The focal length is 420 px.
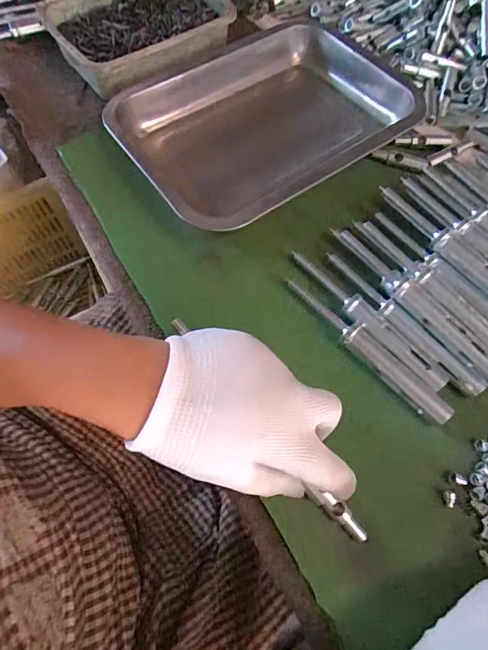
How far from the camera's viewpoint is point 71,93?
0.433 meters

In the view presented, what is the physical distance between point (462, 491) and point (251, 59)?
16.95 inches

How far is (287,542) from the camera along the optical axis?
26.6 cm

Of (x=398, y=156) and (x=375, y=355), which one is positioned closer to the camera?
(x=375, y=355)

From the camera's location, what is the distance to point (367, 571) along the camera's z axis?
0.261 m

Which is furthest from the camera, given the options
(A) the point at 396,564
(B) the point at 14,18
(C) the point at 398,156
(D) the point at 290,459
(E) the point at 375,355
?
(B) the point at 14,18

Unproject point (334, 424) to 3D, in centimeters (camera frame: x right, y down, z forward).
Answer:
(5.4, 5.9, 25.1)

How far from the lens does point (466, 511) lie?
0.271m

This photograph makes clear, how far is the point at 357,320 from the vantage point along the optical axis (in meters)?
0.313

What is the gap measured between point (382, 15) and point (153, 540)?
585 millimetres

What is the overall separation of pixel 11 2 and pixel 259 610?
673 millimetres

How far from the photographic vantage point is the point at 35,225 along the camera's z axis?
0.836 meters

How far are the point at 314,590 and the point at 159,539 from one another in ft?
0.686

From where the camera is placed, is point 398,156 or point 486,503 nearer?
point 486,503

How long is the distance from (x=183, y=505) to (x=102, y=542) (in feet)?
0.377

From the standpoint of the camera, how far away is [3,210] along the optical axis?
2.590ft

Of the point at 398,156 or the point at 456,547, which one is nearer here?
the point at 456,547

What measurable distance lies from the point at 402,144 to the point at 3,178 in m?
0.711

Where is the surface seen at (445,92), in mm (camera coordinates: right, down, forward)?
(197, -228, 410)

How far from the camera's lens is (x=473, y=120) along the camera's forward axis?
1.291 feet

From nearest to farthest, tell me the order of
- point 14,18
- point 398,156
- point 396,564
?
point 396,564, point 398,156, point 14,18

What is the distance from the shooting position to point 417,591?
25.3cm

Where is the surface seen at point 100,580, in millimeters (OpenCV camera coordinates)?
(-110, 195, 325)
